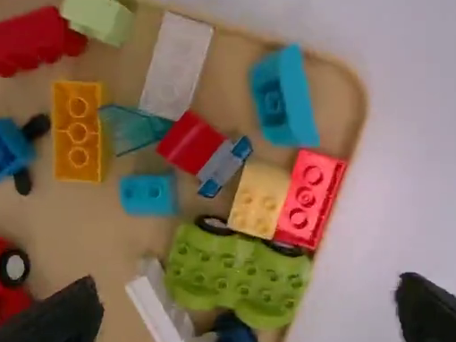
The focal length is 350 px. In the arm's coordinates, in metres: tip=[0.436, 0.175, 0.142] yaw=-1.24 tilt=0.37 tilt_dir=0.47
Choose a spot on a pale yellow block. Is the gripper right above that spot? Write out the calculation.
Pale yellow block: at (259, 200)
Spot straight below the gripper: (259, 198)
Gap right in the picture ~ 0.000 m
Gap up in the picture ~ -0.002 m
Picture right, in the arm's axes = (cos(yaw), sin(yaw)) = (cos(-1.24), sin(-1.24)) = (0.325, -0.946)
Picture up, in the arm's axes = (-sin(yaw), cos(yaw)) = (0.946, 0.325)
Move = gap right * picture right + gap up * picture up = 0.000 * (0.325, -0.946) + (-0.002) * (0.946, 0.325) = (-0.002, -0.001) m
New position = tip + move = (0.436, 0.175) + (-0.002, -0.001) = (0.434, 0.174) m
Length of the move = sqrt((-0.002)**2 + (-0.001)**2) = 0.002 m
Lined up (within 0.02 m)? 0.002 < 0.02, so yes
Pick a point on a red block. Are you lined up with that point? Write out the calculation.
Red block: at (310, 199)
Spot straight below the gripper: (259, 198)
Gap right in the picture ~ 0.035 m
Gap up in the picture ~ -0.003 m
Picture right, in the arm's axes = (cos(yaw), sin(yaw)) = (cos(-1.24), sin(-1.24)) = (0.325, -0.946)
Picture up, in the arm's axes = (-sin(yaw), cos(yaw)) = (0.946, 0.325)
Move = gap right * picture right + gap up * picture up = 0.035 * (0.325, -0.946) + (-0.003) * (0.946, 0.325) = (0.009, -0.034) m
New position = tip + move = (0.436, 0.175) + (0.009, -0.034) = (0.445, 0.141) m
Length of the move = sqrt(0.009**2 + (-0.034)**2) = 0.035 m
Lined up (within 0.02 m)? 0.035 >= 0.02, so no
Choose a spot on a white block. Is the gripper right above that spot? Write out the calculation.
White block: at (175, 66)
Spot straight below the gripper: (259, 198)
Gap right in the picture ~ -0.055 m
Gap up in the picture ~ 0.087 m
Picture right, in the arm's axes = (cos(yaw), sin(yaw)) = (cos(-1.24), sin(-1.24)) = (0.325, -0.946)
Picture up, in the arm's axes = (-sin(yaw), cos(yaw)) = (0.946, 0.325)
Move = gap right * picture right + gap up * picture up = -0.055 * (0.325, -0.946) + 0.087 * (0.946, 0.325) = (0.064, 0.080) m
New position = tip + move = (0.436, 0.175) + (0.064, 0.080) = (0.500, 0.255) m
Length of the move = sqrt(0.064**2 + 0.080**2) = 0.102 m
Lined up (within 0.02 m)? 0.102 >= 0.02, so no
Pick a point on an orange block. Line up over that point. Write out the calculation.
Orange block: at (77, 132)
Spot straight below the gripper: (259, 198)
Gap right in the picture ~ -0.121 m
Gap up in the picture ~ 0.045 m
Picture right, in the arm's axes = (cos(yaw), sin(yaw)) = (cos(-1.24), sin(-1.24)) = (0.325, -0.946)
Picture up, in the arm's axes = (-sin(yaw), cos(yaw)) = (0.946, 0.325)
Move = gap right * picture right + gap up * picture up = -0.121 * (0.325, -0.946) + 0.045 * (0.946, 0.325) = (0.003, 0.129) m
New position = tip + move = (0.436, 0.175) + (0.003, 0.129) = (0.439, 0.304) m
Length of the move = sqrt(0.003**2 + 0.129**2) = 0.129 m
Lined up already (within 0.02 m)? 0.129 >= 0.02, so no
